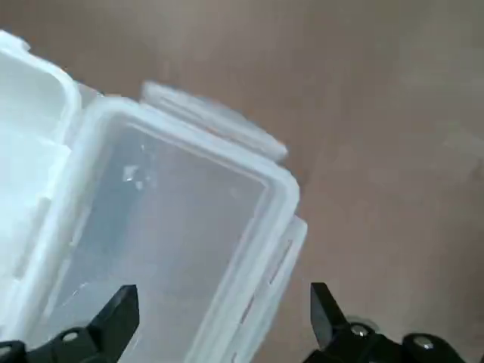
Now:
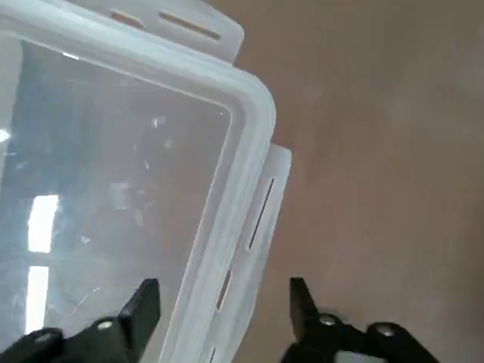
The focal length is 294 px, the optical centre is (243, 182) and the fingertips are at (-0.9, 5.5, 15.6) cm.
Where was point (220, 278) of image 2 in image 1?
[245, 301]
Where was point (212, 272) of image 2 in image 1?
[238, 297]
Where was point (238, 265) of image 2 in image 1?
[261, 292]
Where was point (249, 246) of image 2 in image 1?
[271, 281]
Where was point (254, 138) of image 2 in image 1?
[281, 210]
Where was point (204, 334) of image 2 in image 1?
[228, 342]
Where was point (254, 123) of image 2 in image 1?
[282, 200]
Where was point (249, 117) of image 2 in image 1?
[279, 195]
